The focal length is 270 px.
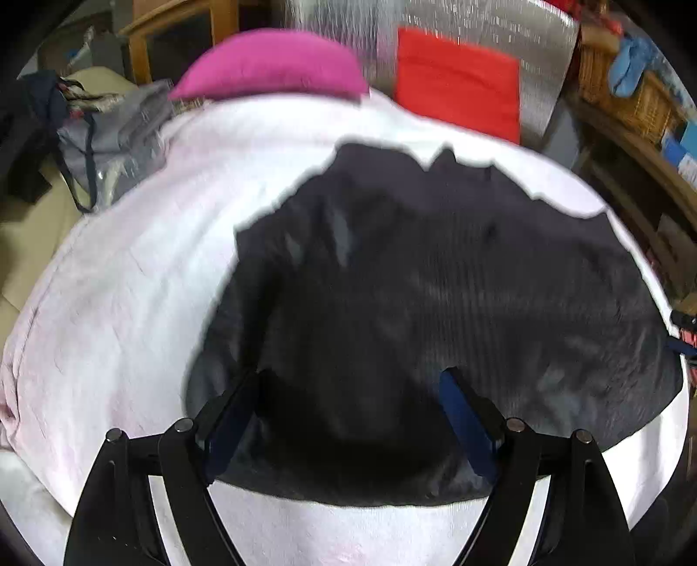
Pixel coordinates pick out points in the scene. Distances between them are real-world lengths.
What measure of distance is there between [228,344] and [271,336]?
0.023 meters

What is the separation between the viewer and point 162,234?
0.826ft

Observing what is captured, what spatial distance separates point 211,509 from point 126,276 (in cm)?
28.9

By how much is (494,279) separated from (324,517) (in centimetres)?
18.3

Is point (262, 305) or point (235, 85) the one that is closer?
point (262, 305)

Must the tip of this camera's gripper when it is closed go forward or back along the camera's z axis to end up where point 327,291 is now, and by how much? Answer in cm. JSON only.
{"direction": "forward", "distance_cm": 2.4}

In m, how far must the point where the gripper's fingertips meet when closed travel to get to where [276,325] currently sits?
0.043

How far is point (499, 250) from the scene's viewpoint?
0.169 metres

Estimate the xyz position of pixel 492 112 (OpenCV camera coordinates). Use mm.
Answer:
(403, -520, 525)

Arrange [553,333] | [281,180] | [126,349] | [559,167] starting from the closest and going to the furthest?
[553,333]
[126,349]
[281,180]
[559,167]

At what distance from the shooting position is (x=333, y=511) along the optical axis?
0.411 ft

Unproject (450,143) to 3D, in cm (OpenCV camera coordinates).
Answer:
(20.8, -31.3, 44.1)

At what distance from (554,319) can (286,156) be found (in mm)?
416

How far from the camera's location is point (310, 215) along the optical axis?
180 mm

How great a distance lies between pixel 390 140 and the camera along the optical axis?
1.402ft

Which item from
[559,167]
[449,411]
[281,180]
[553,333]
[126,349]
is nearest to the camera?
[449,411]

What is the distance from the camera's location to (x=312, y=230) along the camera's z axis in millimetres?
172

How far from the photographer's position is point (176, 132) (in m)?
0.387

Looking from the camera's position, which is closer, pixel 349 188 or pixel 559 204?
pixel 349 188

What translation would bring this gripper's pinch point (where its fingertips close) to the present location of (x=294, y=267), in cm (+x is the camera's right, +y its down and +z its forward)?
(-3.1, -5.4, 2.7)

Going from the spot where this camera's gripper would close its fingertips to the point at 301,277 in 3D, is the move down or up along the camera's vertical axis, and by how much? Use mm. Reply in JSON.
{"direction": "up", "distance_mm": 48}

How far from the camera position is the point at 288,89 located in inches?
15.20

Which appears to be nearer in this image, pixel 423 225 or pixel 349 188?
pixel 423 225

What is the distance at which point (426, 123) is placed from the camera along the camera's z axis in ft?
1.607

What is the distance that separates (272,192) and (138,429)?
28.8 cm

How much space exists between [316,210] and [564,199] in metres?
0.510

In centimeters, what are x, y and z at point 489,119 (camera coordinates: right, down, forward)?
(39.3, -49.6, 53.2)
